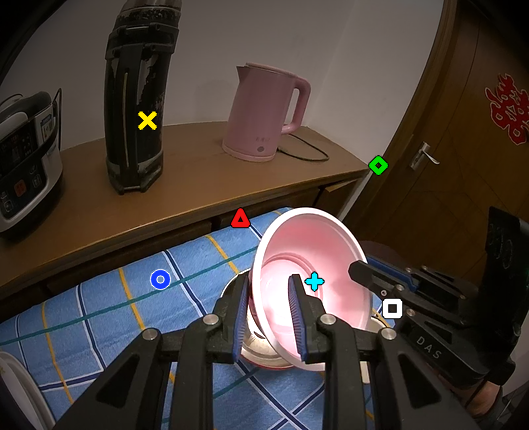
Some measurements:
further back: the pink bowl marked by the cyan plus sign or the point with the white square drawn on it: pink bowl marked by the cyan plus sign
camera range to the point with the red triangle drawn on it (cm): 40.6
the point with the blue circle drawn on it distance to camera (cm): 25.2
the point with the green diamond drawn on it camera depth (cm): 72.6
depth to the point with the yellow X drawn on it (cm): 23.6
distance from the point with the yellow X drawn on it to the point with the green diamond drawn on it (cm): 82.0
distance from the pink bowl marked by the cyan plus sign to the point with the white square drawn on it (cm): 7.9
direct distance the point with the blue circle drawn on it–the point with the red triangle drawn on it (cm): 20.5
